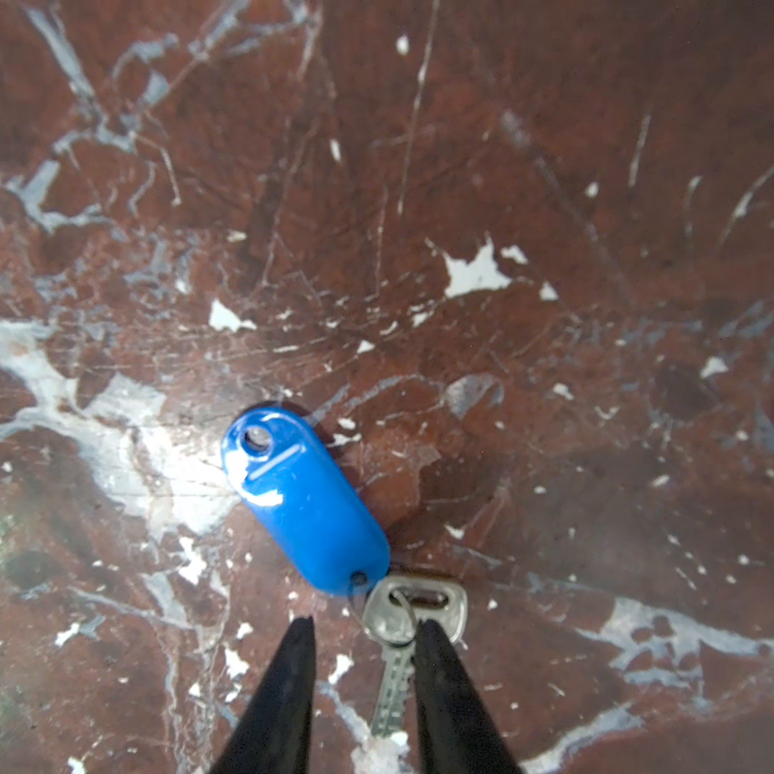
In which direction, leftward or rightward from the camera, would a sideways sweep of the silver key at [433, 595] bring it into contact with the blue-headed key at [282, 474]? leftward
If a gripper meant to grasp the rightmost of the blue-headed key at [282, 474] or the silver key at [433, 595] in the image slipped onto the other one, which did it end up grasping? the blue-headed key
